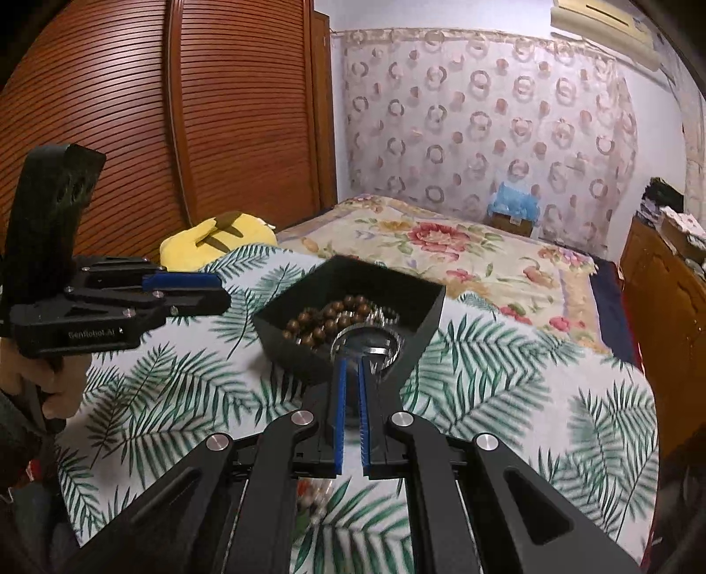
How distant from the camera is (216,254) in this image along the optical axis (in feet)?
2.136

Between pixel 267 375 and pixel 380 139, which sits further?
pixel 380 139

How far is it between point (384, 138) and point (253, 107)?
133.9 centimetres

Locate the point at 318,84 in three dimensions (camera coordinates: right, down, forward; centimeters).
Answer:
(-16.9, -107.7, 105.1)

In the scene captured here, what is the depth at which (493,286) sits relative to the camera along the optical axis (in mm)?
816

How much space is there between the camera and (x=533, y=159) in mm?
1399

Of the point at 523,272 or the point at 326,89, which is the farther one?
the point at 326,89

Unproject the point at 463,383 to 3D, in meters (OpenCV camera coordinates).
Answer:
(0.099, 0.076, 0.219)

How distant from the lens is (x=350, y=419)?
7.92 inches

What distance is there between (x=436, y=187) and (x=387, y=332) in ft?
6.531

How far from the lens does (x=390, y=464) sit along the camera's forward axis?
0.066 m

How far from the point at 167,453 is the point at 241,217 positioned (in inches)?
27.62

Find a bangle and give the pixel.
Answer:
(368, 342)

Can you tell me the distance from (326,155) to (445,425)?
152.2 cm

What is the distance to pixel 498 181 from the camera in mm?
1633

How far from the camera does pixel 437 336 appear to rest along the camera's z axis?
269 millimetres

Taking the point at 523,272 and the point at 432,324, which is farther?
the point at 523,272

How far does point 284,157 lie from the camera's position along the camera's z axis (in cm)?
108.9
